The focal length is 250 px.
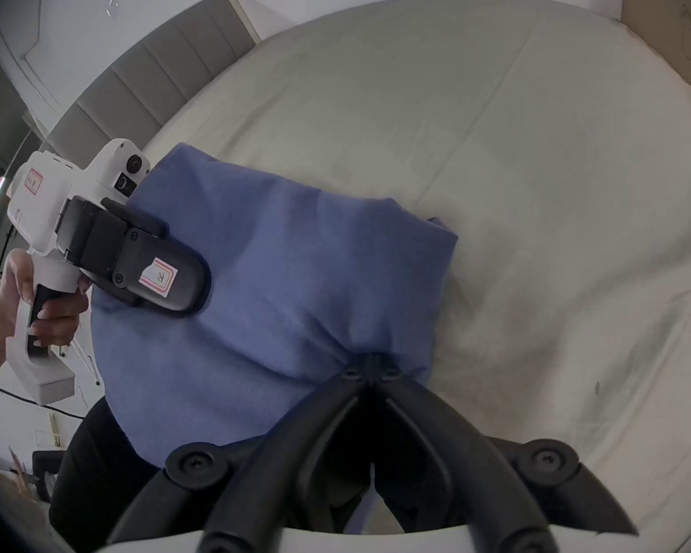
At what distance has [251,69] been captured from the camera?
0.477m

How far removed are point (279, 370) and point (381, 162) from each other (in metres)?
0.146

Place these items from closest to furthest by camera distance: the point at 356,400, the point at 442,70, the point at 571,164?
the point at 356,400 < the point at 571,164 < the point at 442,70

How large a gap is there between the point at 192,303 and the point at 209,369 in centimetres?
4.2

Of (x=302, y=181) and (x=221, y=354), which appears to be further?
(x=302, y=181)

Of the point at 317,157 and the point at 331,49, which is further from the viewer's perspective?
the point at 331,49

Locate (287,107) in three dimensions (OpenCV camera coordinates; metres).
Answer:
(-0.076, -0.201, 0.258)

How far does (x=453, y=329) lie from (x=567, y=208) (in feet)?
0.319

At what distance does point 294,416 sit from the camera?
7.0 cm

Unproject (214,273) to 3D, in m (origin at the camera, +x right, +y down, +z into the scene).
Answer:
(-0.084, 0.000, 0.151)

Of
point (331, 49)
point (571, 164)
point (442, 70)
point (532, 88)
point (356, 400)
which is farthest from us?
point (331, 49)

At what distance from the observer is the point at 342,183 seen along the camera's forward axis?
16.8 centimetres

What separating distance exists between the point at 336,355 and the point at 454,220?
0.093 m

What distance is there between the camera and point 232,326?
0.457 feet

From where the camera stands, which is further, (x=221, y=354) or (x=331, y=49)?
(x=331, y=49)

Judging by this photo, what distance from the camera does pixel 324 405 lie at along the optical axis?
0.076m

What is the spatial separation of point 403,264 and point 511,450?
86 millimetres

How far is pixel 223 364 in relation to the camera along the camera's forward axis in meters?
0.135

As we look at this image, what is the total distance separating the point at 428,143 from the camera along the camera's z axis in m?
0.155

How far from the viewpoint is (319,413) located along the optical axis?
72mm

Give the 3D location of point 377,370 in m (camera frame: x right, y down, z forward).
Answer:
(0.012, 0.037, 0.094)

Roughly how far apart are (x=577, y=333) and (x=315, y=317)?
126mm

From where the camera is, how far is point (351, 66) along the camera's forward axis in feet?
0.838
